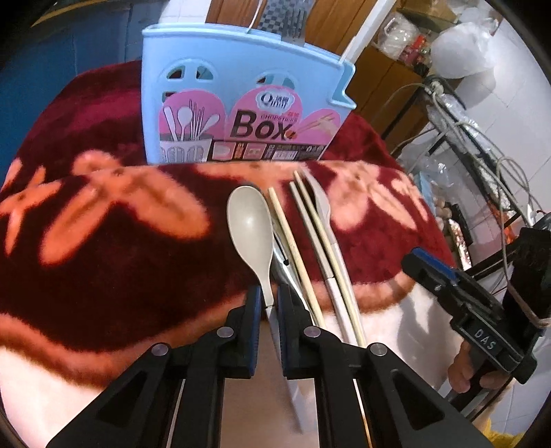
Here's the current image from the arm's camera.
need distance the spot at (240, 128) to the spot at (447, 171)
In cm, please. approx. 54.2 centimeters
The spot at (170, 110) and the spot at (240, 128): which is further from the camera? the spot at (240, 128)
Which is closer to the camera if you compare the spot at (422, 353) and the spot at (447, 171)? the spot at (422, 353)
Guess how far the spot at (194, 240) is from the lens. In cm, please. approx. 13.0 centimeters
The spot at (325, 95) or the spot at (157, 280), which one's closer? the spot at (157, 280)
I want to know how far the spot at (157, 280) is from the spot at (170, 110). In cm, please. approx. 11.3 centimeters
